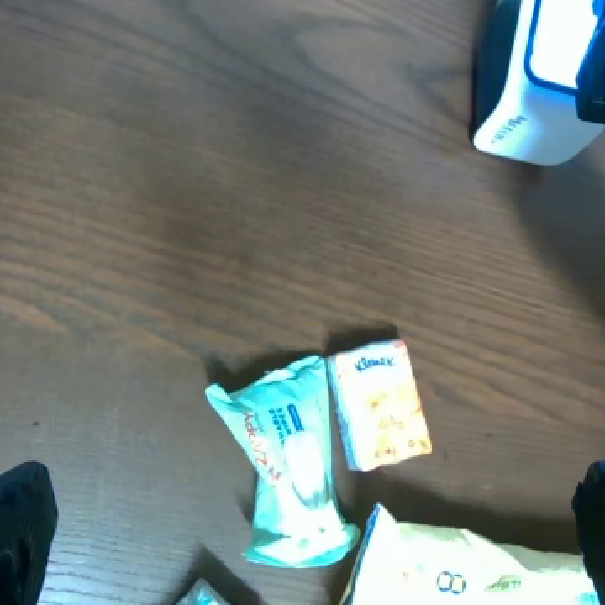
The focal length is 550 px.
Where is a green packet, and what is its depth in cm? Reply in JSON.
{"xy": [274, 412], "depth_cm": 31.6}
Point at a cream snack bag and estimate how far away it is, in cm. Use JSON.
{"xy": [378, 402], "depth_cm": 33.7}
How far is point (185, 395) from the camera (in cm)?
33.9
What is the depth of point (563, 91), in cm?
38.0
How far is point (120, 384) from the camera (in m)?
0.33
